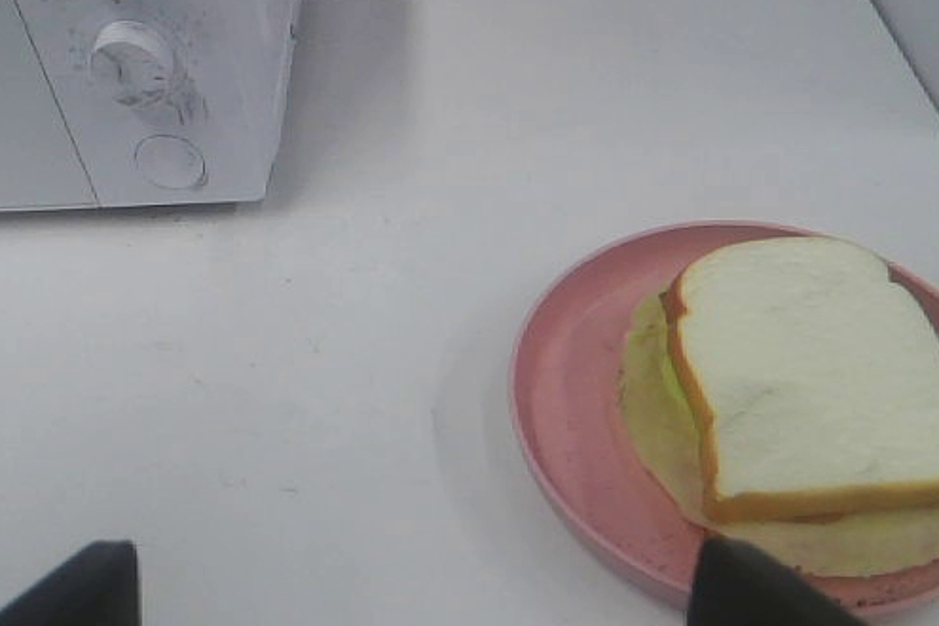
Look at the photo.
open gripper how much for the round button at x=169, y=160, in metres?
Close to 0.03 m.
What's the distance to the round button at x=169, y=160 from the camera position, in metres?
The depth is 0.50 m.
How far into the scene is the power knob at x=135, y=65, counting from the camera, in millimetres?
Somewhere near 436 mm.
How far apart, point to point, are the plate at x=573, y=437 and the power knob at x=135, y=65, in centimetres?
It's about 26 cm.
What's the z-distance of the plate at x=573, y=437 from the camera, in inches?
17 in.
